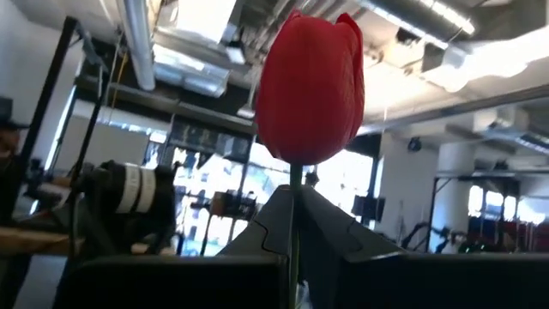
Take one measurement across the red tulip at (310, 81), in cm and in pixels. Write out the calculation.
Physical size ≈ 4.9 cm
Opposite edges: (307, 164), (313, 18)
Size in the image = √((313 − 307)² + (164 − 18)²) = 146 px
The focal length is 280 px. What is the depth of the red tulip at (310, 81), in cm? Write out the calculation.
Distance from the camera = focal length × physical size ÷ size in the image = 280 × 4.9 ÷ 146 = 9.4 cm
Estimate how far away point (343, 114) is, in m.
0.094
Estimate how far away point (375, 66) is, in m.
3.441
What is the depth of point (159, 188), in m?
0.304
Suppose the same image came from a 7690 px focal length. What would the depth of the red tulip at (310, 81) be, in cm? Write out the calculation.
Distance from the camera = focal length × physical size ÷ size in the image = 7690 × 4.9 ÷ 146 = 258.1 cm
